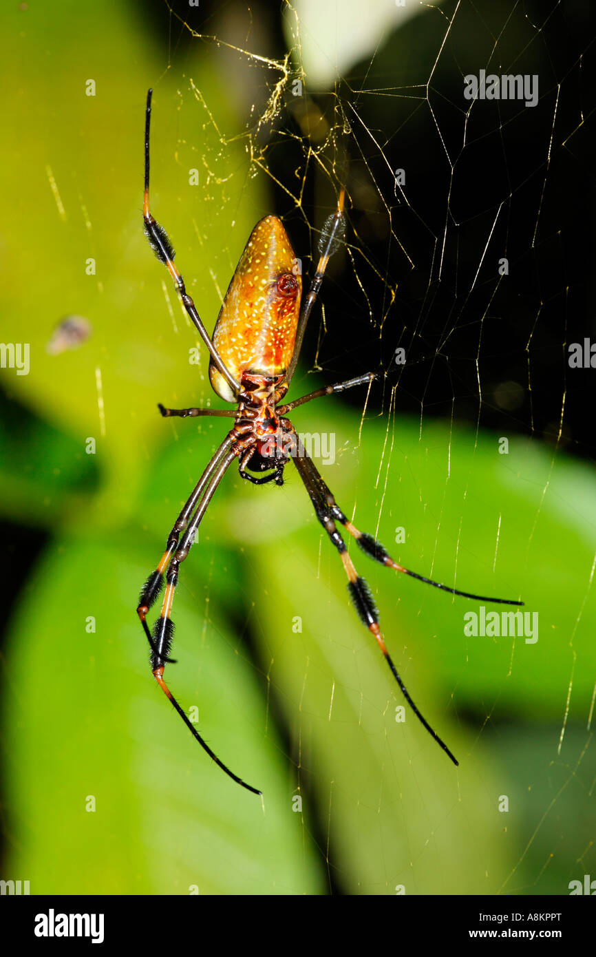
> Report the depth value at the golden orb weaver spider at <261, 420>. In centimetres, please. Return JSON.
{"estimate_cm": 10.9}
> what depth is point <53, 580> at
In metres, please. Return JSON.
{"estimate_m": 0.101}
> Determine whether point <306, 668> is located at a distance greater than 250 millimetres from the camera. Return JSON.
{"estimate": false}
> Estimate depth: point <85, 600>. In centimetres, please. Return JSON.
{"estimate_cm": 10.0}
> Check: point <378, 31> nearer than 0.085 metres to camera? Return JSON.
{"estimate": false}
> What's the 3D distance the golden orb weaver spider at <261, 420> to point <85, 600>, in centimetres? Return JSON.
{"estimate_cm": 3.4}
